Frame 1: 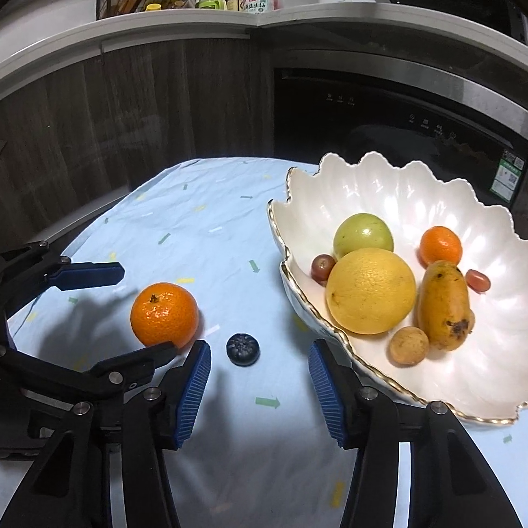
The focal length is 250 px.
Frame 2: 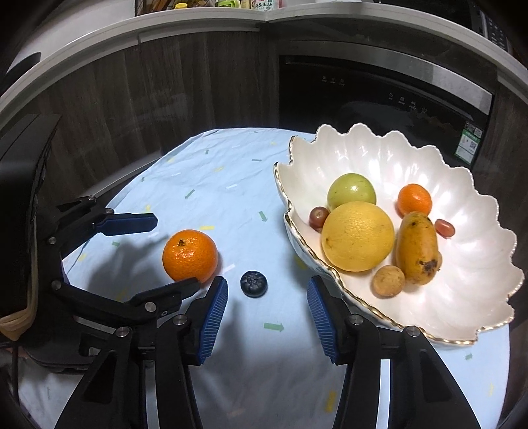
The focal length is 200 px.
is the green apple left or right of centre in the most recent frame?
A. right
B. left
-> A.
